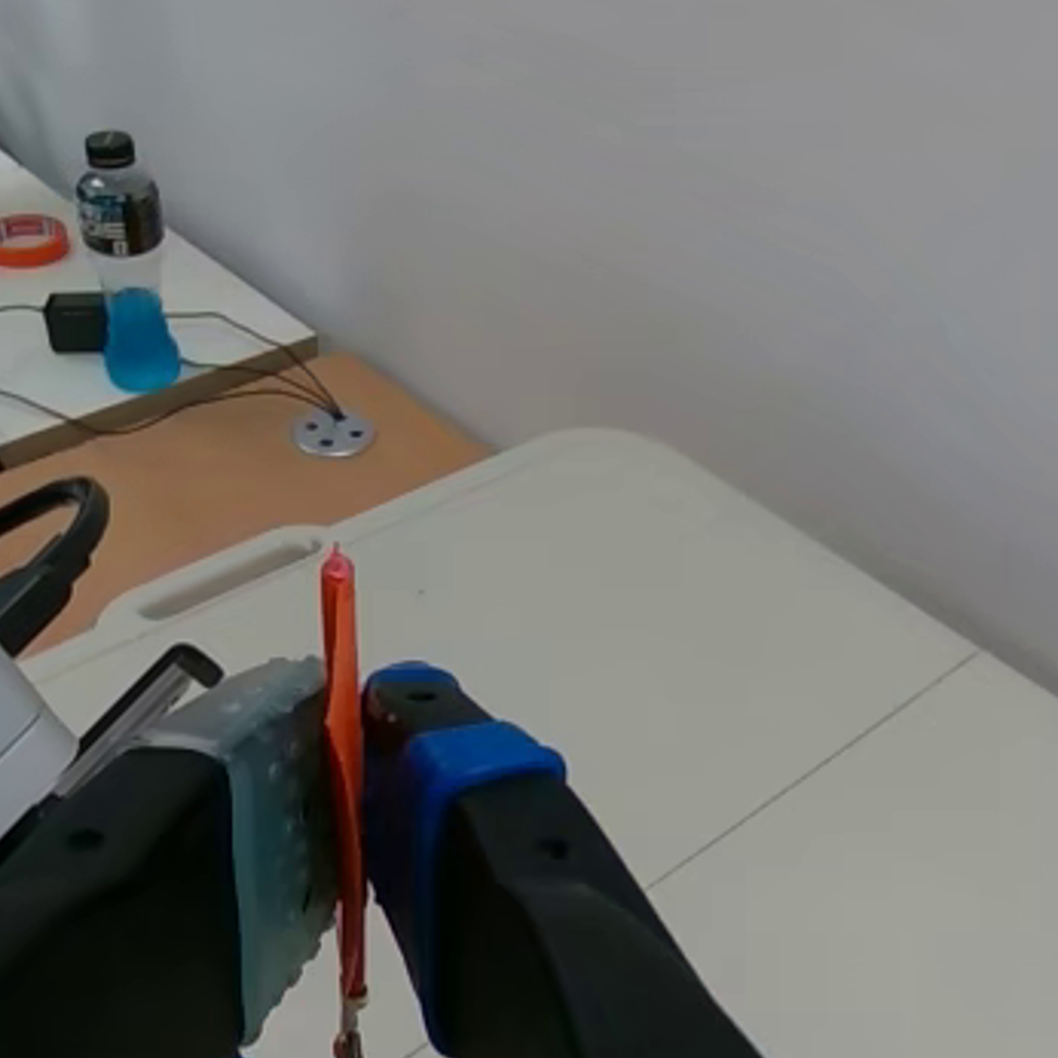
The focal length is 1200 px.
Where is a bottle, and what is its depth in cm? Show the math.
Location: (123, 230)
Opposite edges: (105, 134), (153, 389)
Apparent size = √((153 − 105)² + (389 − 134)²) = 259 px
Physical size ≈ 22.4 cm
Distance = focal length × physical size ÷ apparent size = 1200 × 22.4 ÷ 259 = 103.8 cm
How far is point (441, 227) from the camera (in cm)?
98.3
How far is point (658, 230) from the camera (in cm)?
80.2
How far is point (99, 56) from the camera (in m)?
1.30
